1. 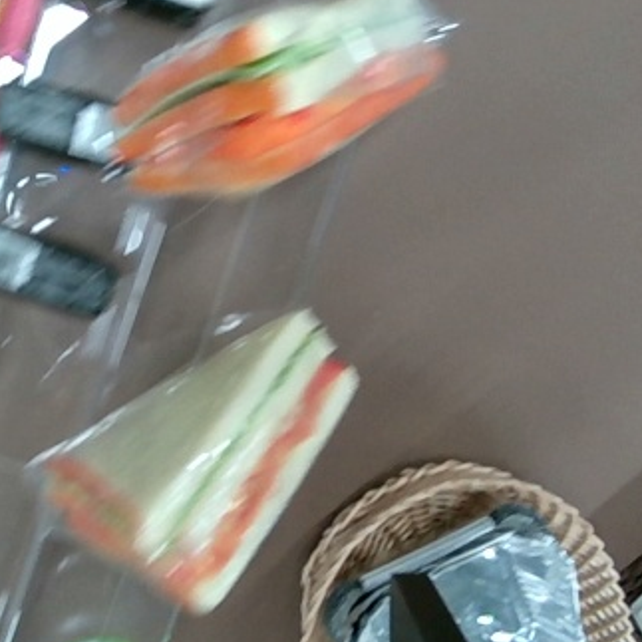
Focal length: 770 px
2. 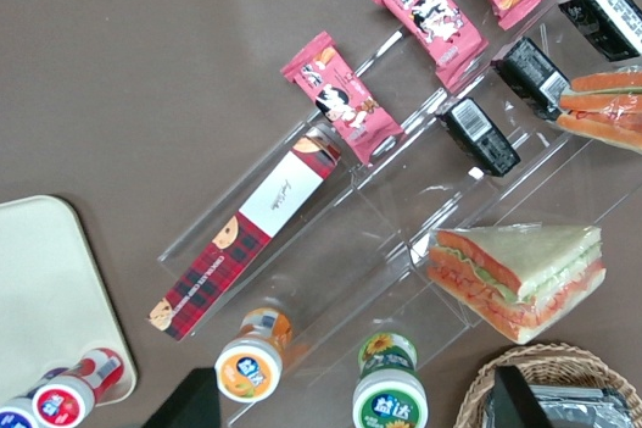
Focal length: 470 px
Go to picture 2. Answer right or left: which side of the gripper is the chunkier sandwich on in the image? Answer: right
